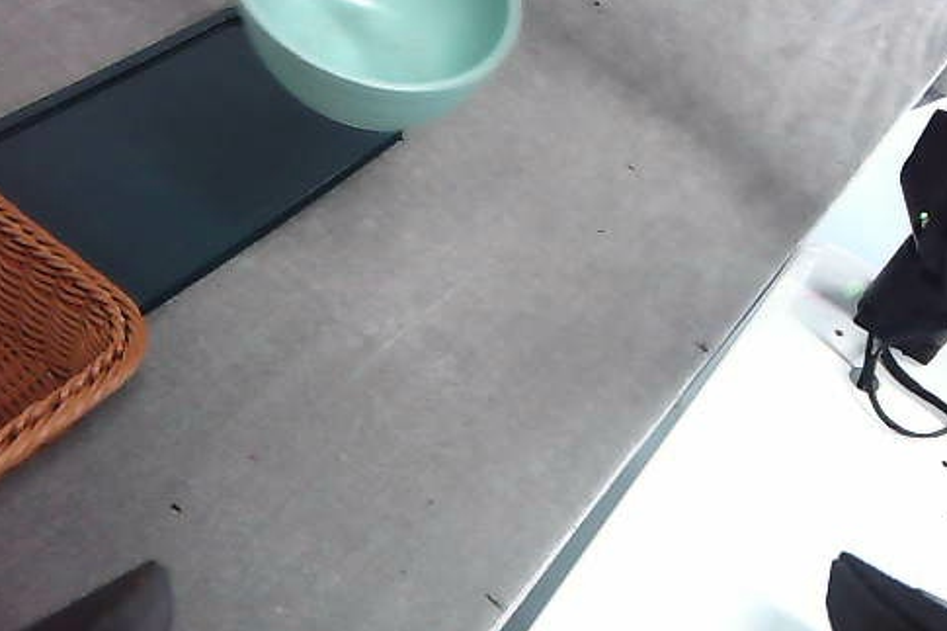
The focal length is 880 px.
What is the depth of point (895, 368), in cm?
56.7
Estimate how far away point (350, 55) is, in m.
0.484
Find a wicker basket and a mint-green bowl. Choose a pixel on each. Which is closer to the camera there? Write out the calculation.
Wicker basket: pixel (51, 333), depth ~ 43.1 cm
Mint-green bowl: pixel (381, 49), depth ~ 48.9 cm
Compare the depths: 43.1 < 48.9
Answer: wicker basket
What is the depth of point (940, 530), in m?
0.507
